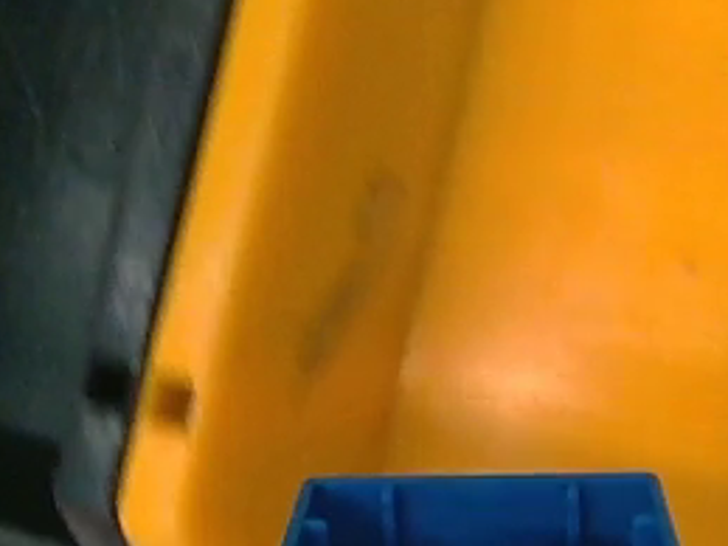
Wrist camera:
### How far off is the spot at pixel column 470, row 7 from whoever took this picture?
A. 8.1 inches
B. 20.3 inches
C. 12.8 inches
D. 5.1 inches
A. 8.1 inches

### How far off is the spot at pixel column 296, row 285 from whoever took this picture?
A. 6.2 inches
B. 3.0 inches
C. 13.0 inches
A. 6.2 inches

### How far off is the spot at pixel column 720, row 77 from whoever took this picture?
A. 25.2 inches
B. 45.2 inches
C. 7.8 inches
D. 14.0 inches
C. 7.8 inches

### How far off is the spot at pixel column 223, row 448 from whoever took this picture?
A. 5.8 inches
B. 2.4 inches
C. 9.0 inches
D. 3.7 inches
A. 5.8 inches

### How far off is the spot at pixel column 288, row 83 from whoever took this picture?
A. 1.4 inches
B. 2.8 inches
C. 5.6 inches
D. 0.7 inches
C. 5.6 inches

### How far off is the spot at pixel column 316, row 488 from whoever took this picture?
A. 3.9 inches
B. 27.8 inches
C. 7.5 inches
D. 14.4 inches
A. 3.9 inches

